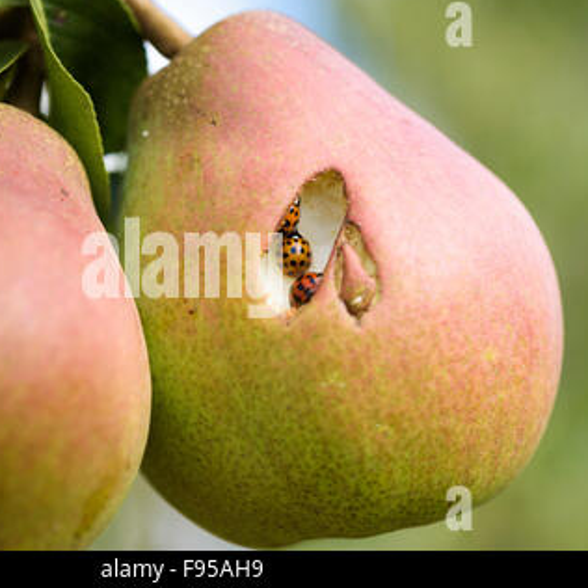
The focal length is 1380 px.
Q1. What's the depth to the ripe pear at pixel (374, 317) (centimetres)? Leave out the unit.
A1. 20.9

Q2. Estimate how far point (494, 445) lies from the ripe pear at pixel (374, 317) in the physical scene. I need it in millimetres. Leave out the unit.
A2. 31

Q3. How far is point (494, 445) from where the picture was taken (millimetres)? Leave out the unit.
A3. 219

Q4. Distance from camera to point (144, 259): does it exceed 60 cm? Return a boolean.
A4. false

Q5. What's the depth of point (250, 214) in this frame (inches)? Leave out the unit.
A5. 8.6

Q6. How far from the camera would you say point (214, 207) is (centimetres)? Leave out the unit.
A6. 22.0

